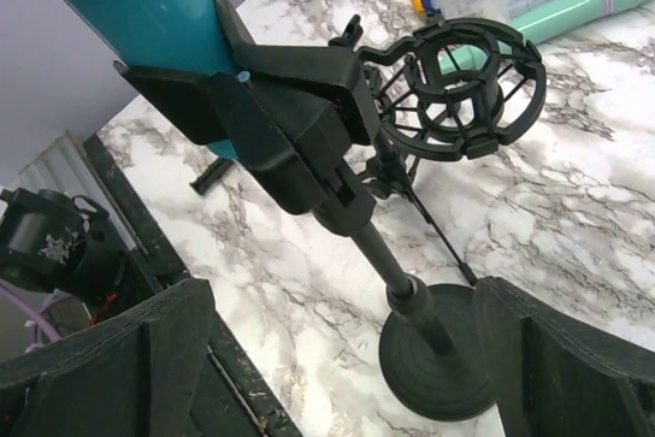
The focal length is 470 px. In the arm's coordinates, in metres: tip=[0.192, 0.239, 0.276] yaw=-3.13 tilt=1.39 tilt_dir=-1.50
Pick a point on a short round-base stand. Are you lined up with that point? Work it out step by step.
Short round-base stand: pixel (443, 385)
Spot straight below the gripper: (457, 405)
Error right in the picture ≈ -0.008 m
Error up in the picture ≈ 0.015 m
Picture right, in the arm's axes = (cos(yaw), sin(yaw)) = (cos(-3.13), sin(-3.13)) = (-1.000, -0.012)
Picture up, in the arm's axes = (-sin(yaw), cos(yaw)) = (0.012, -1.000)
Move = error right × picture right + error up × picture up = -0.008 × (-1.000, -0.012) + 0.015 × (0.012, -1.000) = (0.008, -0.015) m
Target = tip + move = (0.192, 0.239) + (0.008, -0.015) = (0.200, 0.224) m
Distance to move = √(0.008² + (-0.015)²) = 0.017 m
Lined up (within 0.02 m)? 0.017 < 0.02, so yes
